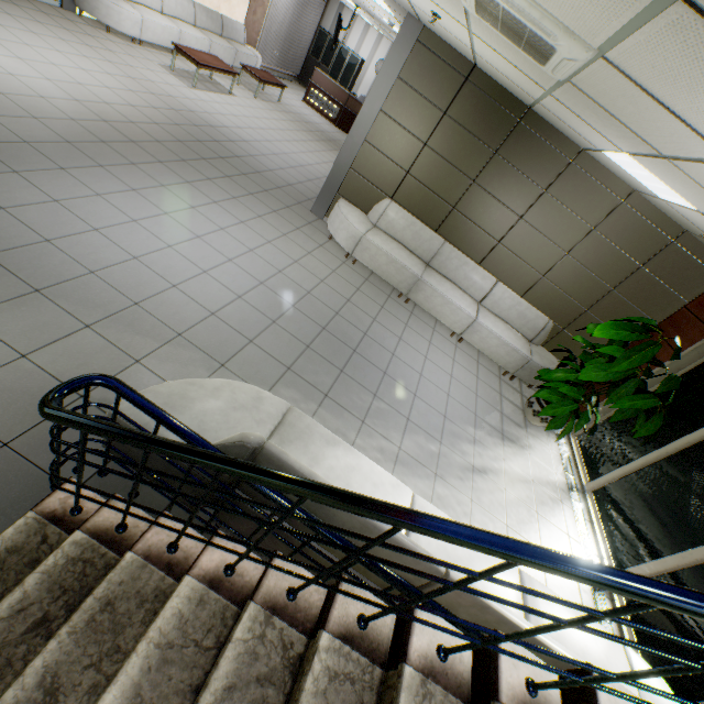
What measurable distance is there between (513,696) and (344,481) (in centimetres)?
138

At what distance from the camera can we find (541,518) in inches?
171

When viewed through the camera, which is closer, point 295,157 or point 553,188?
point 553,188

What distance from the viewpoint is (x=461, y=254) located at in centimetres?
641

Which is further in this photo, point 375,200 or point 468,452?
point 375,200

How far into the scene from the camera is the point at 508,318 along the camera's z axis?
21.5 feet

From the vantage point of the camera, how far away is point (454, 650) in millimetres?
1390

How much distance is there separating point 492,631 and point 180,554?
58.4 inches

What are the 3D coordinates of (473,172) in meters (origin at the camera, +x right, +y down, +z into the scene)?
(2.01, -2.97, 5.81)

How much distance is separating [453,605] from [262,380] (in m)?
2.43

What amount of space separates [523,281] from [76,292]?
21.3 ft

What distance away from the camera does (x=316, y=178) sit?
27.9 feet

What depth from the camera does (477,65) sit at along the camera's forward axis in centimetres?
502

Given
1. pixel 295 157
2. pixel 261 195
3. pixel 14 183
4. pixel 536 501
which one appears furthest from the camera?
pixel 295 157

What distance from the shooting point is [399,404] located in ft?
14.5

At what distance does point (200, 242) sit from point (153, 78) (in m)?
5.68

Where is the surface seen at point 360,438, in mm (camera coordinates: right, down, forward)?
(86, 905, 3689)

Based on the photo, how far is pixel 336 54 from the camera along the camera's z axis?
15.1 meters

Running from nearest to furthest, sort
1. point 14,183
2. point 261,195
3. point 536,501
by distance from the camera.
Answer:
point 14,183 < point 536,501 < point 261,195

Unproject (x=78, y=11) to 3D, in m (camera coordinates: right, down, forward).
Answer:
(-5.91, -7.36, 7.61)

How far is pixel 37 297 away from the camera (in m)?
2.89

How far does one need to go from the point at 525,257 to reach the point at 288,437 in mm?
5575

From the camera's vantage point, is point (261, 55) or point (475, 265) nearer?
point (475, 265)
